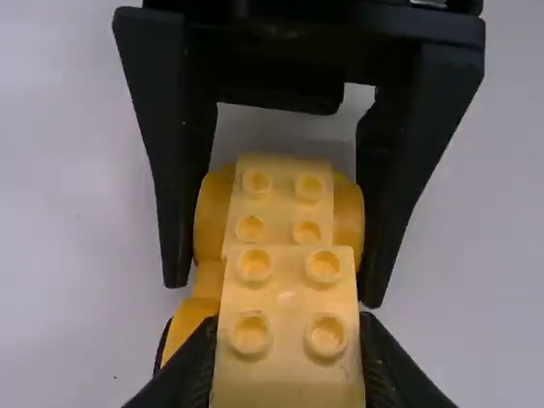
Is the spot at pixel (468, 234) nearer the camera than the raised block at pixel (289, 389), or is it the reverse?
The raised block at pixel (289, 389)
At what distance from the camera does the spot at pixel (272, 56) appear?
Around 5in
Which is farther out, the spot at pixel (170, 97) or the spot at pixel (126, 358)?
The spot at pixel (126, 358)
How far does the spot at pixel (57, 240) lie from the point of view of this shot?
Around 6in
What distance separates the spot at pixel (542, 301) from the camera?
Around 6in
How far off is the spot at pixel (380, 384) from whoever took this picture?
Around 3in
